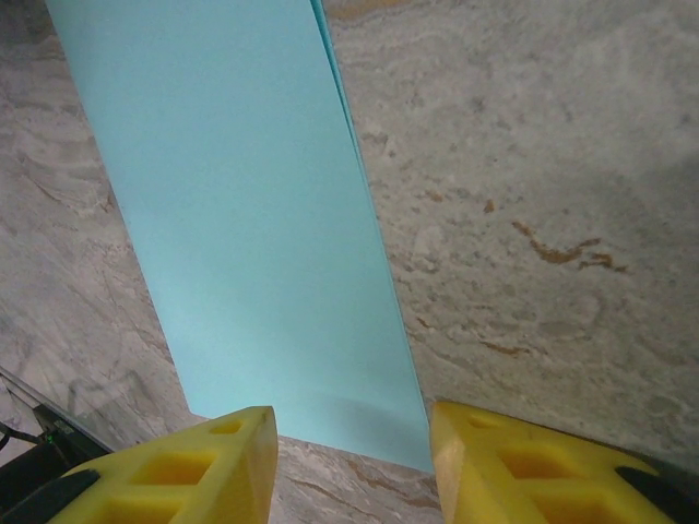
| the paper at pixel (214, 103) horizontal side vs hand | left |
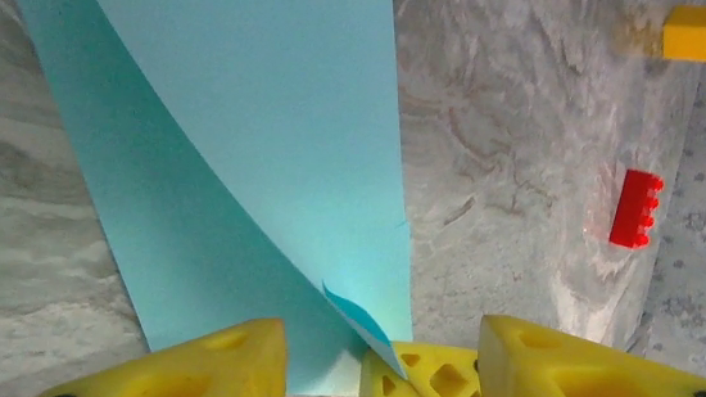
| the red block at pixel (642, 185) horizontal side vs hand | right |
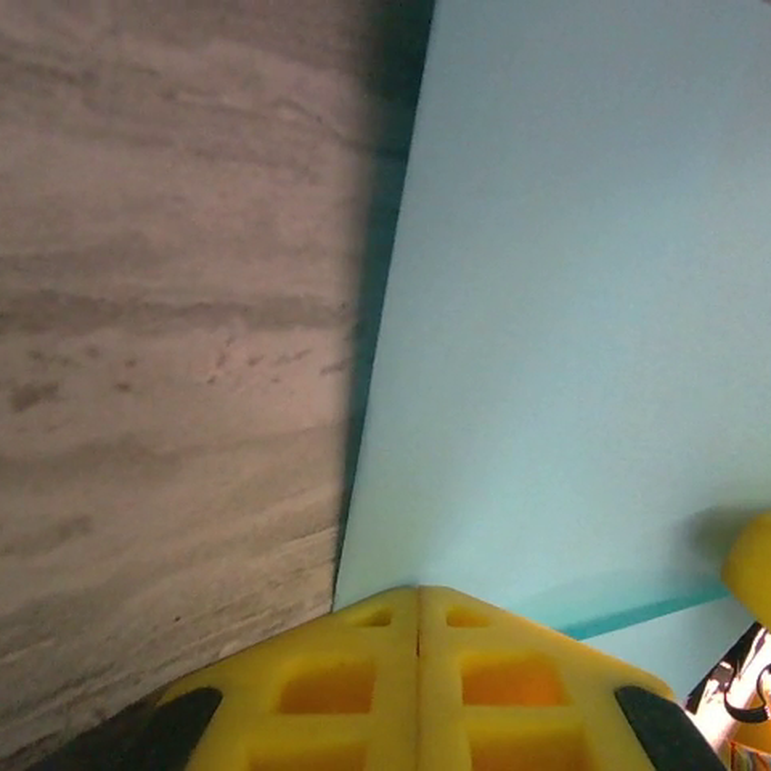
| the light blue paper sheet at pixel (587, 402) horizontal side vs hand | right |
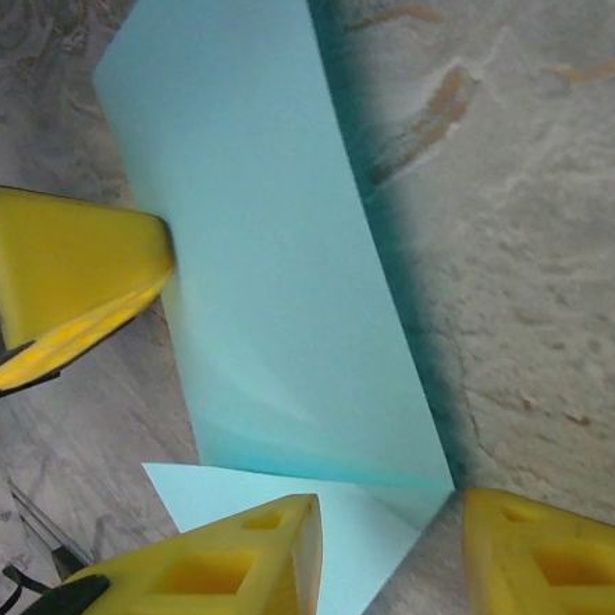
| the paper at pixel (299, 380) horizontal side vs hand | left |
